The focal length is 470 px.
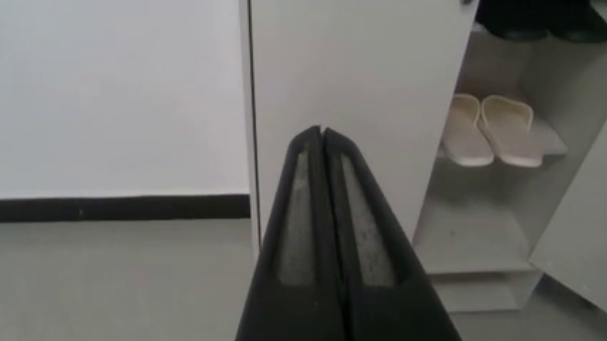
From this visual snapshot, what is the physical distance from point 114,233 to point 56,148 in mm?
213

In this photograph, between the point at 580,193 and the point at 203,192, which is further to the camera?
the point at 203,192

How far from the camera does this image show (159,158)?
0.90 metres

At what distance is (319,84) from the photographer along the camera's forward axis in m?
0.52

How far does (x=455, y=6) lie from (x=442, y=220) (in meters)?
0.48

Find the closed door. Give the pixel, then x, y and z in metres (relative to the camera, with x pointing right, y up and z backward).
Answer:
(358, 44), at (0.057, 0.132, -0.491)

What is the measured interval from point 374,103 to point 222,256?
0.53 meters

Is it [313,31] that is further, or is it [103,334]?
[103,334]

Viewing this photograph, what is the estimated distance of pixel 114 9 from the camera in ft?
2.32

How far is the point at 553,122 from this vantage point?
74.7 centimetres

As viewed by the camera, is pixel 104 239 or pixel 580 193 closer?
pixel 580 193

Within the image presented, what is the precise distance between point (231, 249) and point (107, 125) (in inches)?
13.37

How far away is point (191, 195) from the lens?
956mm

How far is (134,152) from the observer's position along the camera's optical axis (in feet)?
2.89

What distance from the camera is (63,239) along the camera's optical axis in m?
0.94

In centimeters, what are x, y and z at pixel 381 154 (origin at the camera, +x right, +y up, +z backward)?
(9.8, 2.1, -59.9)

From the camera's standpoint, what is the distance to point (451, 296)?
0.88 meters

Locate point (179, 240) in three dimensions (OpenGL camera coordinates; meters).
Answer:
(-0.256, -0.145, -0.954)
